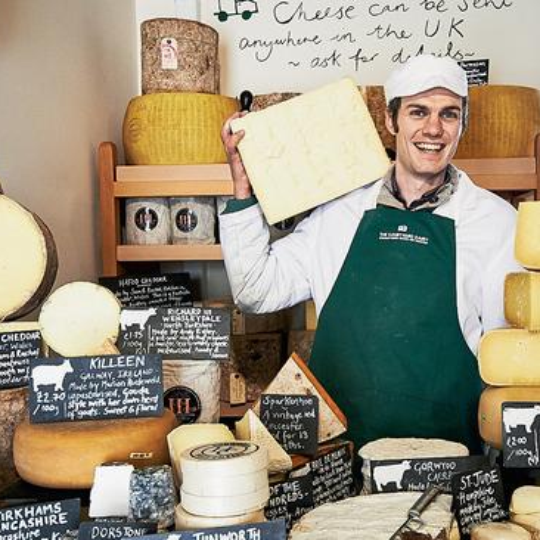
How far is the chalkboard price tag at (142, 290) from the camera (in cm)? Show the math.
Endpoints: (113, 293), (198, 287)
Actual span ≈ 35.5 cm
Span in pixels = √((198 - 113)² + (293 - 287)²) = 85 px
Focal length ≈ 650 px
Depth = focal length · actual span / span in pixels = 650 · 35.5 / 85 = 271.5 cm
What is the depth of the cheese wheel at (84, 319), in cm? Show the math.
Endpoints: (37, 319), (120, 319)
Actual span ≈ 19.8 cm
Span in pixels = 120 - 37 = 83 px
Depth = focal length · actual span / span in pixels = 650 · 19.8 / 83 = 155.1 cm
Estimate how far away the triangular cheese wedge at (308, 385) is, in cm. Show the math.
Endpoints: (276, 373), (346, 431)
Actual span ≈ 22.4 cm
Span in pixels = √((346 - 276)² + (431 - 373)²) = 91 px
Depth = focal length · actual span / span in pixels = 650 · 22.4 / 91 = 160.0 cm
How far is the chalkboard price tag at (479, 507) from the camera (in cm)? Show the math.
Endpoints: (455, 474), (469, 539)
Actual span ≈ 13.1 cm
Span in pixels = √((469 - 455)² + (539 - 474)²) = 66 px
Depth = focal length · actual span / span in pixels = 650 · 13.1 / 66 = 129.0 cm
